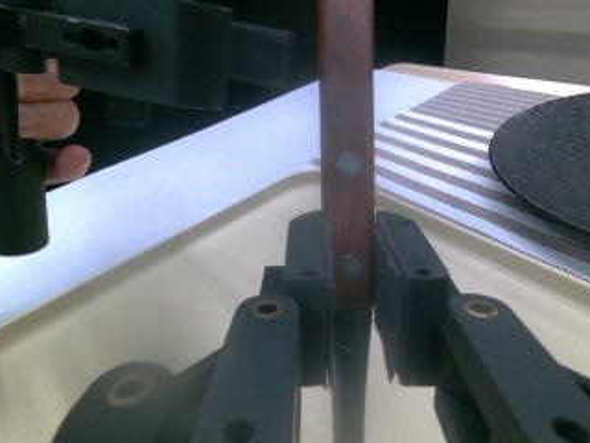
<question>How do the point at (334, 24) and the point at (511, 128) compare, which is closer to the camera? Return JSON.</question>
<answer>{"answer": "point at (334, 24)"}</answer>
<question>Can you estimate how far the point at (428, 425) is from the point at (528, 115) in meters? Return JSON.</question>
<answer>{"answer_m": 0.258}</answer>
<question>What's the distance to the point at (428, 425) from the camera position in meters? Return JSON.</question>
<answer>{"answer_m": 0.156}</answer>
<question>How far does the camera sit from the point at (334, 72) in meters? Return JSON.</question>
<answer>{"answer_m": 0.092}</answer>
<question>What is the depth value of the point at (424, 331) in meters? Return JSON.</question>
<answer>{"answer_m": 0.073}</answer>
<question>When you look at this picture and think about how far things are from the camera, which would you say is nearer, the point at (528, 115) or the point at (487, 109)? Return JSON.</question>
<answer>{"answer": "point at (528, 115)"}</answer>
